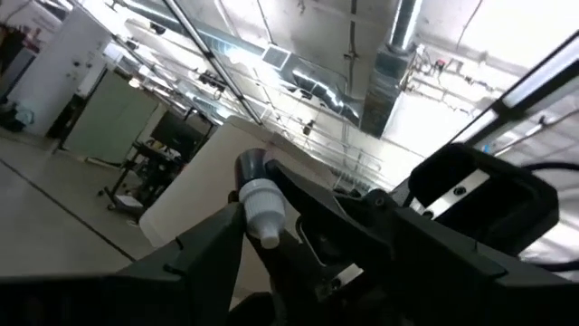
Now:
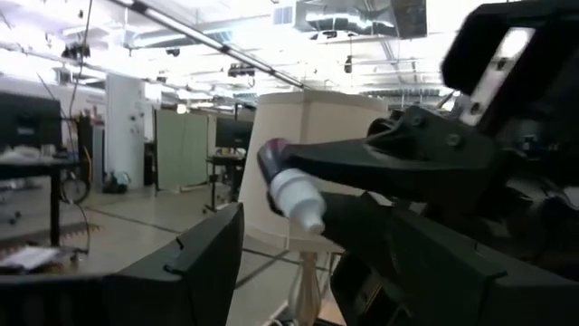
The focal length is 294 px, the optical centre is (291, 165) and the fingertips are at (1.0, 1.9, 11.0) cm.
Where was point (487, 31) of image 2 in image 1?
[460, 164]
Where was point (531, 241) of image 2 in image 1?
out of view
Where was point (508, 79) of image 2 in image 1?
[458, 203]
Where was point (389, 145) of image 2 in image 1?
[350, 209]
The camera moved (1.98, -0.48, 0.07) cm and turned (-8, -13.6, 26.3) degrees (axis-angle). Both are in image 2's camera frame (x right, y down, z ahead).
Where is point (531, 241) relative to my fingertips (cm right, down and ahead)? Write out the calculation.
Same point in image 1: out of view, so can't triangulate
Depth by eye ≈ 12.3 cm
Right of the camera ≈ 10.2 cm
Down from the camera ≈ 3.2 cm
From the fingertips = (right, down, depth) - fingertips = (10.2, 3.2, 12.3) - (1.0, 1.9, 11.0) = (9.2, 1.3, 1.3) cm
Between the fingers? no
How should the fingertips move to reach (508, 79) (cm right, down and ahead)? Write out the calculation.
Same point in image 1: (458, 203)
Lens distortion: small
With the camera's turn undone = (458, 203) rotated by (8, 13.6, -26.3) degrees = (557, 55)
Shift in x = 557 - 508 = 49 px
Pixels from centre = 557 - 291 = 266 px
Depth = (focal length * move right - pixels from centre * move ahead) / shift = (294 * 1.98 - 266 * 0.07) / 49 = (582.12 - 18.62) / 49 = 563.5 / 49 = 11.5 cm
Right of the camera = (x - centre x) * depth / focal length = (508 - 291) * 11.5 / 294 = 8.5 cm
Down from the camera = (y - centre y) * depth / focal length = (79 - 165) * 11.5 / 294 = -3.4 cm
From the fingertips = (right, down, depth) - fingertips = (8.5, -3.4, 11.5) - (1.0, 1.9, 11.0) = (7.5, -5.3, 0.5) cm
Between the fingers? no
